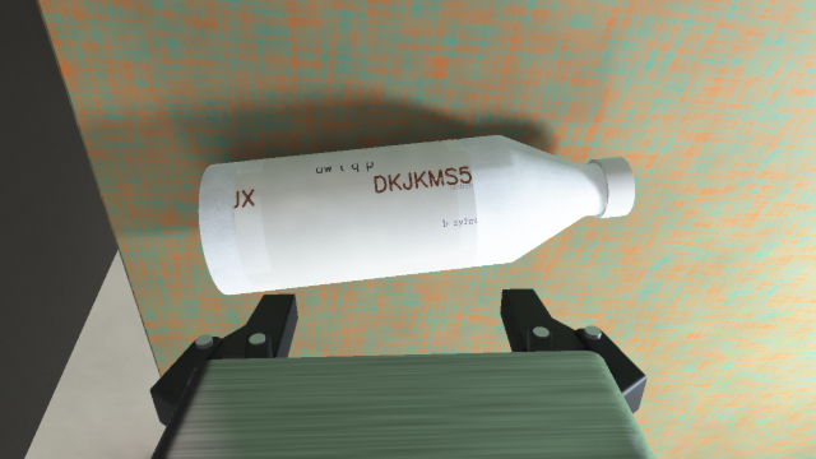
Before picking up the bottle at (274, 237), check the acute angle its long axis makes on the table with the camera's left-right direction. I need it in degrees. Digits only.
3

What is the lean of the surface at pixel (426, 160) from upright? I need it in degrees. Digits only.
7

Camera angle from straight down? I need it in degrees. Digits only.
42

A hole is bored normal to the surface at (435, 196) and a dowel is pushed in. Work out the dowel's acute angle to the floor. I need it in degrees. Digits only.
42

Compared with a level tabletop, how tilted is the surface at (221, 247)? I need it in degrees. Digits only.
26

